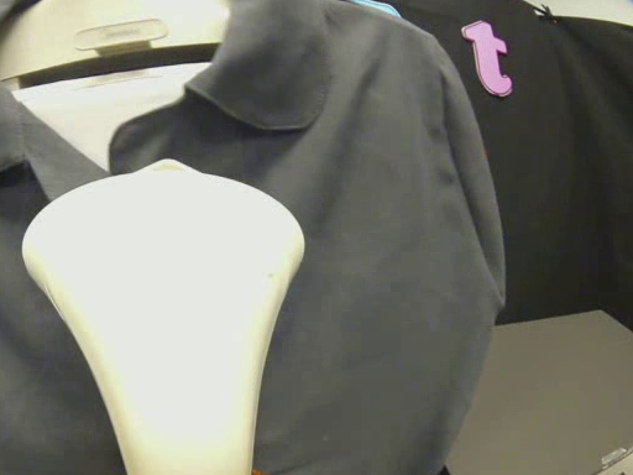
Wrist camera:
Of the shirt @ (381, 265) and the point at (148, 27), the lower depth value goes to the point at (148, 27).
As the crow flies, the point at (381, 445) to the shirt @ (381, 265) is seven inches.
From the look of it, the point at (469, 469) is thirteen inches from the camera.
